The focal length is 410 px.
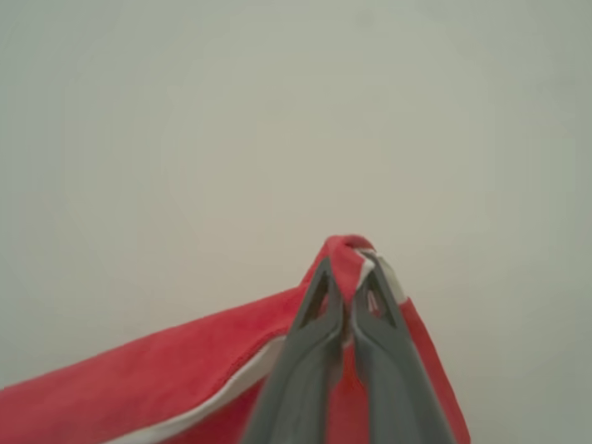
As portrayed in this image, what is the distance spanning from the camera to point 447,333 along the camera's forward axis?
0.243m

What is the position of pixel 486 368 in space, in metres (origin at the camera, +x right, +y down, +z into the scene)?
(0.121, 0.093, 0.238)

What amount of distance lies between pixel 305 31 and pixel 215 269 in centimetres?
15.8

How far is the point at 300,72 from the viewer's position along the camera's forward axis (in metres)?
0.247

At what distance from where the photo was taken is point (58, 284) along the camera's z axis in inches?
12.98

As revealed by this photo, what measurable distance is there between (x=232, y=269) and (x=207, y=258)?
0.019 m

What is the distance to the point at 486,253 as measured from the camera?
228mm

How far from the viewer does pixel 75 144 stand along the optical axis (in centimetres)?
30.3

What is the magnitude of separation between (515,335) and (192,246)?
21.8 cm

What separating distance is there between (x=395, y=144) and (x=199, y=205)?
0.435 feet

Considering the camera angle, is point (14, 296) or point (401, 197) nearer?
point (401, 197)

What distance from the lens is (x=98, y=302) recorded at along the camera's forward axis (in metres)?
0.321

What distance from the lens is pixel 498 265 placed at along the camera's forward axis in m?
0.227

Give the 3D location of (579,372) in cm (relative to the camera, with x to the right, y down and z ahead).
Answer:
(17.4, 9.2, 22.0)

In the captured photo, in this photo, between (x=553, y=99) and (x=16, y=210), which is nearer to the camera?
(x=553, y=99)

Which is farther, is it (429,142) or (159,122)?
(159,122)

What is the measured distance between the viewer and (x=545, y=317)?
222mm

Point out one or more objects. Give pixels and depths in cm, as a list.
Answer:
- pale wall (578, 133): 20.3 cm
